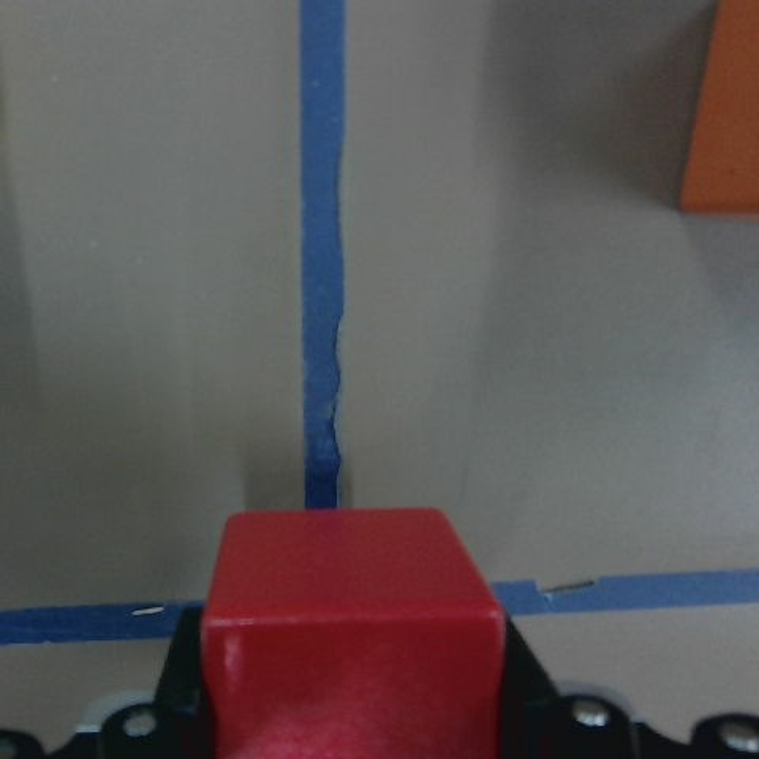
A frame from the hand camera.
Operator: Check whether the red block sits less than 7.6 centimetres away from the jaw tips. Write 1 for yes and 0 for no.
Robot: 1
